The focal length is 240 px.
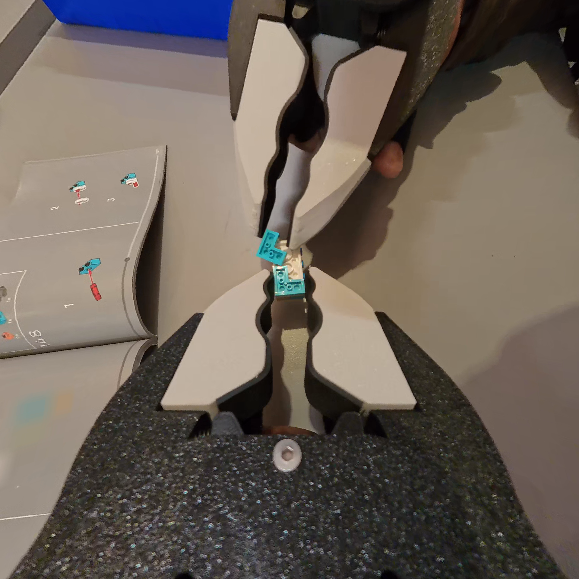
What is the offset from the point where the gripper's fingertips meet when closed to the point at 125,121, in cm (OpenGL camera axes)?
(-15.9, 15.4, -9.2)

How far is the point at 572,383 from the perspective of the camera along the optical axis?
14.7cm

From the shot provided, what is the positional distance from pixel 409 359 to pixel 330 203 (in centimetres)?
7.8

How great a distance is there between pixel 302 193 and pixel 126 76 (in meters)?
0.24

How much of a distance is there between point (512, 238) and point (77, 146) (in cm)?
38.0

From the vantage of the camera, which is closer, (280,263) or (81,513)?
(81,513)

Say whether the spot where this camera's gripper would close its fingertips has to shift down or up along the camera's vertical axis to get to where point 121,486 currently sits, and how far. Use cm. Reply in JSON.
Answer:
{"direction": "down", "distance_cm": 4.6}

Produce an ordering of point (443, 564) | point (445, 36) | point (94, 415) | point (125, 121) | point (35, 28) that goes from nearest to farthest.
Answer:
point (443, 564) → point (445, 36) → point (94, 415) → point (125, 121) → point (35, 28)

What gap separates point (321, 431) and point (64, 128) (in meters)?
0.35

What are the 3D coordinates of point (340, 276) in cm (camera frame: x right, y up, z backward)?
(3.7, 0.9, -17.7)

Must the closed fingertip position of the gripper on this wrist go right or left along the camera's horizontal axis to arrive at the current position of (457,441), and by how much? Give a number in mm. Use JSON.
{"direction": "right", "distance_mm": 39}

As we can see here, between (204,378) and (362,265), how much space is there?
5.53 inches

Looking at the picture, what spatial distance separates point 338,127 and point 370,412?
113 millimetres

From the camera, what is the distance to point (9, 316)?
146 millimetres

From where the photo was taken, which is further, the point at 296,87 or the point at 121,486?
the point at 296,87

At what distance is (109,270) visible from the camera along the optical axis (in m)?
0.15

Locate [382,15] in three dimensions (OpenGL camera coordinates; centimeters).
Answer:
(3.9, 11.4, -10.1)

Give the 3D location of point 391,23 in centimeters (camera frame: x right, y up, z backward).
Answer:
(4.1, 10.7, -9.8)

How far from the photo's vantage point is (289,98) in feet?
0.36

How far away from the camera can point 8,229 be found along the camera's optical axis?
0.18 meters

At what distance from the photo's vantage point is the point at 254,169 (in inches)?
4.72

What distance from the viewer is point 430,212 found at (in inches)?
7.49

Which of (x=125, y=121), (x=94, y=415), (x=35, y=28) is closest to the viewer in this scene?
(x=94, y=415)

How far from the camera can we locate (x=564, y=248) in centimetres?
17.6

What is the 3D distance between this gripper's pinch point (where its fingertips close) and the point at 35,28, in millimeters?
457

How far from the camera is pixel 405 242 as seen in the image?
0.18 metres
